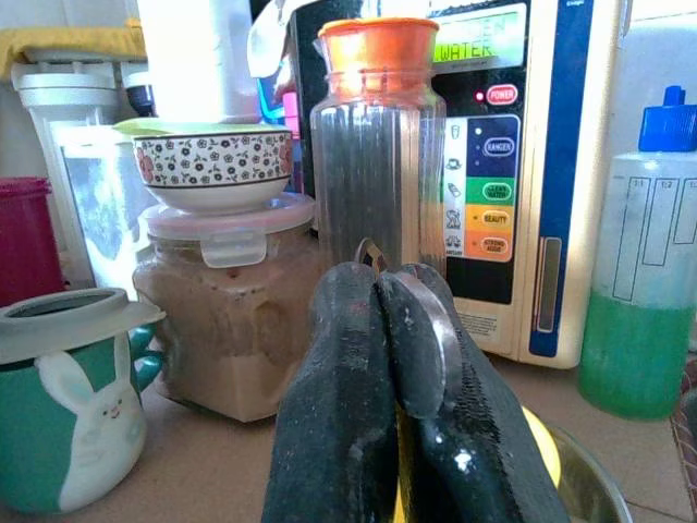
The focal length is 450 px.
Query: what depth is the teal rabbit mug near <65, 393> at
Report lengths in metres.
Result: 0.213 m from the camera.
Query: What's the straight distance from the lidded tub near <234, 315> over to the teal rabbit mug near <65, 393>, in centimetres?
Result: It comes to 9.2 cm.
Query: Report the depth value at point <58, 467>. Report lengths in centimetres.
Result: Roughly 21.8 cm from the viewpoint.
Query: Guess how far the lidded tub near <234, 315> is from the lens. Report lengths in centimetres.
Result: That's 26.3 cm.
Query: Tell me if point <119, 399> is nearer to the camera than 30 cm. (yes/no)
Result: Yes
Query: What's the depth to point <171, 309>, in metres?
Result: Roughly 0.279 m.
